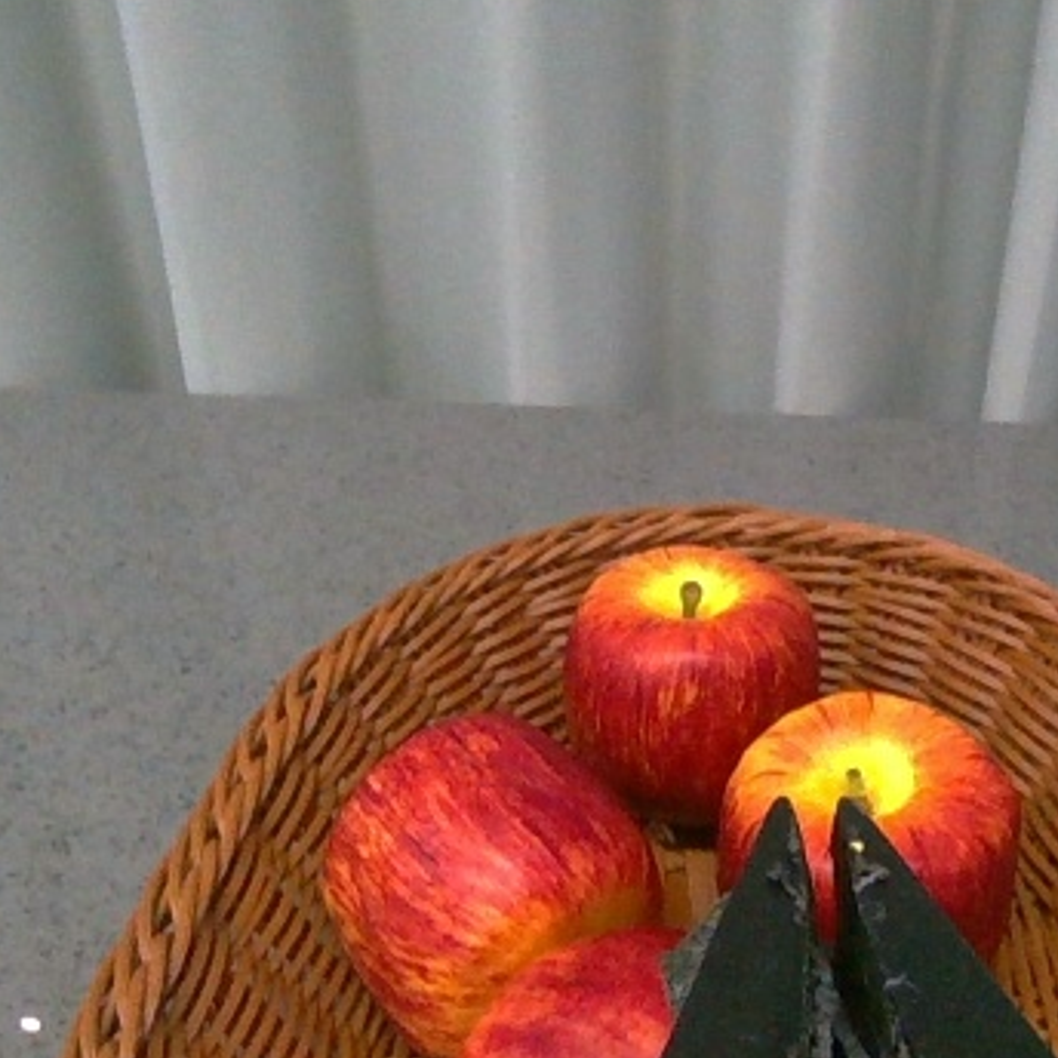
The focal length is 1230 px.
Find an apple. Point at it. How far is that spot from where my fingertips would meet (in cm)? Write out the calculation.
Where the fingertips would meet: pixel (786, 817), depth: about 10.2 cm
Apple: pixel (478, 850), depth: about 24.2 cm
Forward = object depth - fingertip depth = 24.2 - 10.2 = 14.0 cm
Right of the fingertips: about -4.8 cm
Down from the fingertips: about 3.6 cm
Straight-line distance = sqrt(forward^2 + right^2 + down^2) = sqrt(14.0^2 + (-4.8)^2 + 3.6^2) = 15.2 cm
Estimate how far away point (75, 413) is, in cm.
60.1
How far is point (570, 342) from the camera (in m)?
0.598
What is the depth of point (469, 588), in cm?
34.9
